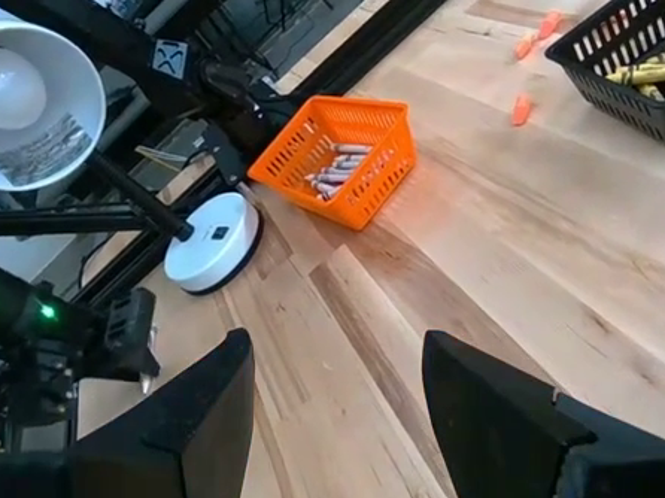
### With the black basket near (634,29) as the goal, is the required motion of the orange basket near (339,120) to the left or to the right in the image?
Right

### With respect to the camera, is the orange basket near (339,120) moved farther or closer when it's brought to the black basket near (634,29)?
Closer

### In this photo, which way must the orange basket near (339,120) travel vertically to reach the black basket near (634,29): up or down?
Up

